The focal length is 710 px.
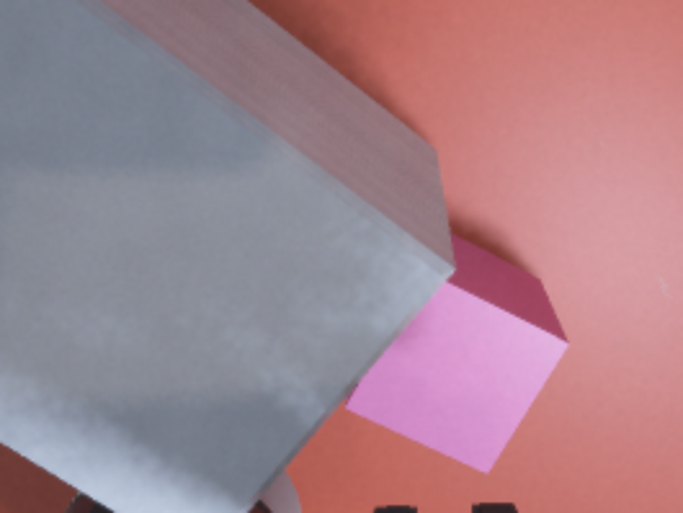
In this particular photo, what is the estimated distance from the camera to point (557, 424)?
0.178m

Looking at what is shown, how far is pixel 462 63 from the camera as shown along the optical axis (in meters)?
0.149

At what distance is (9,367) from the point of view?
0.325ft

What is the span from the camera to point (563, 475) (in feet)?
0.600

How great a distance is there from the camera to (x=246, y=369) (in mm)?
96

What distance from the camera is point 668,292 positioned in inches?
6.42
